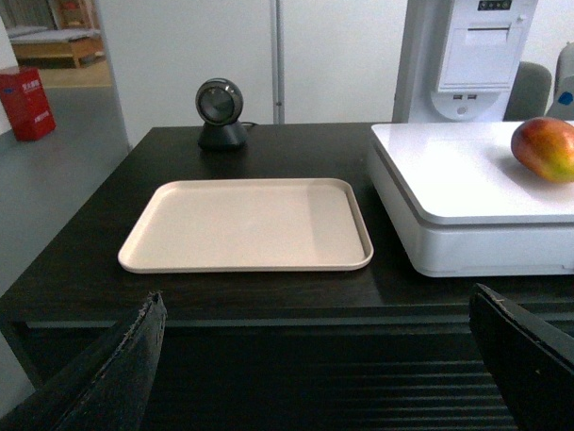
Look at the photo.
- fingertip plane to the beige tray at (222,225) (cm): 35.9
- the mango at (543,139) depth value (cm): 40.4
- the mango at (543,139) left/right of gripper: right
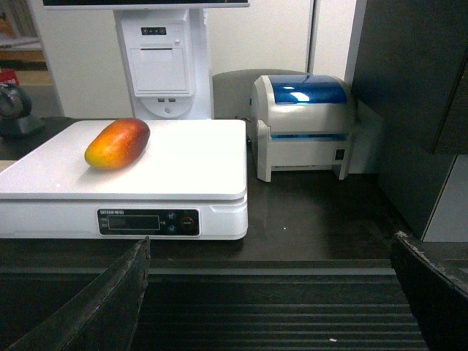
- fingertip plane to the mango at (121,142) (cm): 29.6
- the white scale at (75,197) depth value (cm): 37.3
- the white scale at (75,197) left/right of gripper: left
